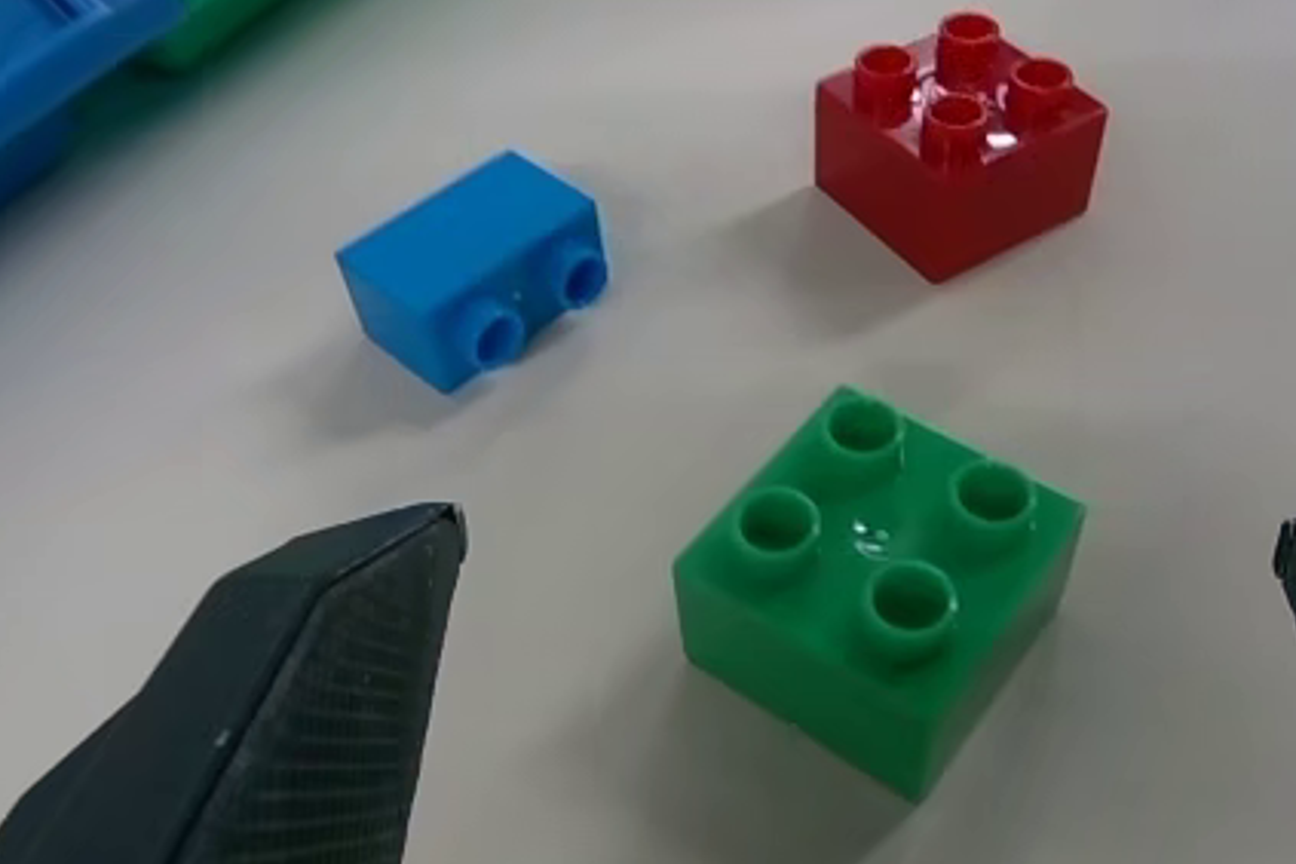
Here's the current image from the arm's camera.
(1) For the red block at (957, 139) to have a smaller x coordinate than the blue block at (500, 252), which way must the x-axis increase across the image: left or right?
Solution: Left
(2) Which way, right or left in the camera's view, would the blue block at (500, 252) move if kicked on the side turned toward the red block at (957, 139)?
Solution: Left
